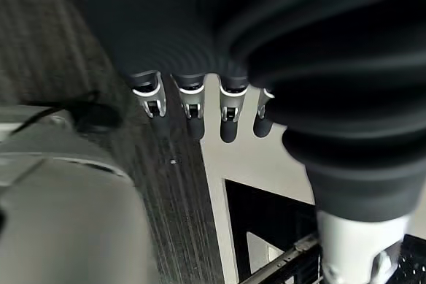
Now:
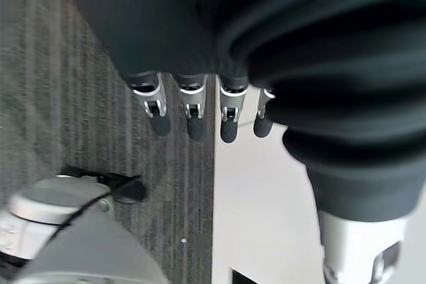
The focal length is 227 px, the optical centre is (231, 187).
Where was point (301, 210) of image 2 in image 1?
hidden
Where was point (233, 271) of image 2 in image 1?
[226, 180]
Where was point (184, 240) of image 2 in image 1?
[173, 161]
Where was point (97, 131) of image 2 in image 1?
[39, 53]
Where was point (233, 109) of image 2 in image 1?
on the gripper
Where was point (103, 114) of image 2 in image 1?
[39, 32]
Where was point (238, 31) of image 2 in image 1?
on the gripper
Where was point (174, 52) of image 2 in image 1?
on the gripper
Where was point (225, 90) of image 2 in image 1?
on the gripper
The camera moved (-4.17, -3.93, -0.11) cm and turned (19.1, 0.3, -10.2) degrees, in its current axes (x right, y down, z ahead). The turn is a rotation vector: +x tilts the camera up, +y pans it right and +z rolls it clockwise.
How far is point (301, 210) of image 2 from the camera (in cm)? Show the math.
Same point in image 1: hidden, so can't triangulate
Depth by eye ≈ 44.9 cm
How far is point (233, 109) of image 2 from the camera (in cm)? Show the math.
Same point in image 1: it moves with the camera, so can't triangulate
Depth by eye ≈ 15.2 cm
